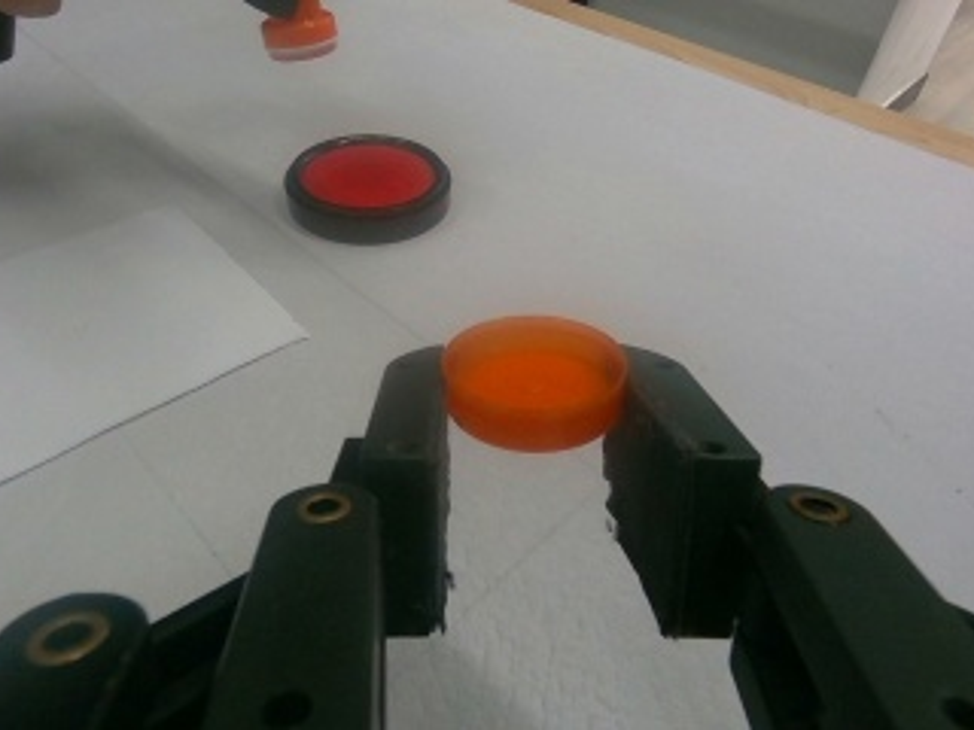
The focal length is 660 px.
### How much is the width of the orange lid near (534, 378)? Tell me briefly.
Side to side, the width of the orange lid near (534, 378) is about 2 cm.

